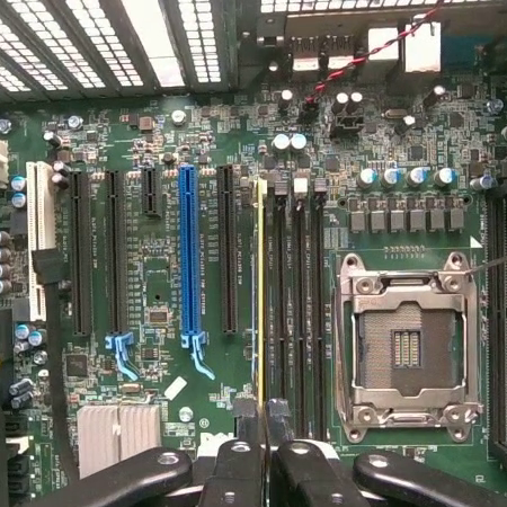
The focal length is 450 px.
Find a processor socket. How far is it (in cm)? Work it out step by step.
Location: (407, 323)
Endpoints: (406, 272), (409, 427)
Size in the image = √((409 - 406)² + (427 - 272)²) = 155 px
Actual size ≈ 8.4 cm
Distance from the camera = focal length · actual size / size in the image = 450 · 8.4 / 155 = 24.4 cm
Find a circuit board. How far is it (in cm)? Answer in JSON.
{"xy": [126, 135], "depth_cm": 24.9}
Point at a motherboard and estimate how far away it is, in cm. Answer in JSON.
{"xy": [266, 242], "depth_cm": 24.4}
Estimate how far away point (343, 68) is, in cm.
20.8
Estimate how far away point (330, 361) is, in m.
0.243
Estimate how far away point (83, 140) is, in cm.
25.0
